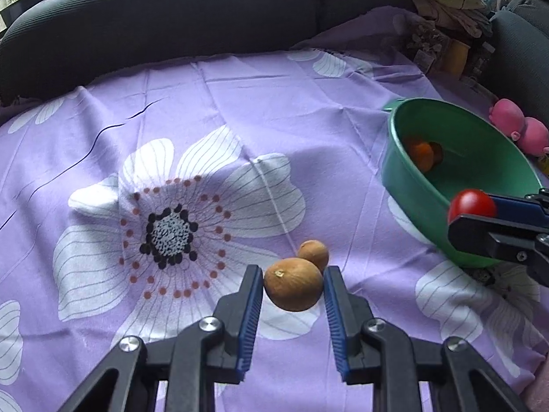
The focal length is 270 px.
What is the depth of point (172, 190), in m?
0.209
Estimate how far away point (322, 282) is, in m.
0.119
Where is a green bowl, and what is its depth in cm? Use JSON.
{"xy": [482, 159], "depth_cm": 29.2}
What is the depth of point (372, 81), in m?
0.394
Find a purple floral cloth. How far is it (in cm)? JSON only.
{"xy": [125, 203], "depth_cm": 19.2}
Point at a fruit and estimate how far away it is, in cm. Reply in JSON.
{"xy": [294, 280], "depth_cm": 11.3}
